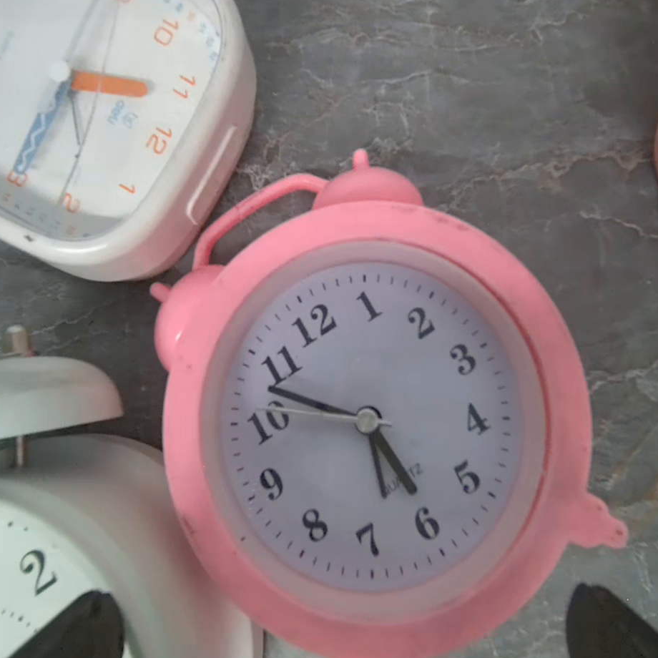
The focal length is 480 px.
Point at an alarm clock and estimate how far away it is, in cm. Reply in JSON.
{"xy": [379, 410], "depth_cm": 12.6}
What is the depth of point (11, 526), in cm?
11.3
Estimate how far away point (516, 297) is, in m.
0.118
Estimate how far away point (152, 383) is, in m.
0.160
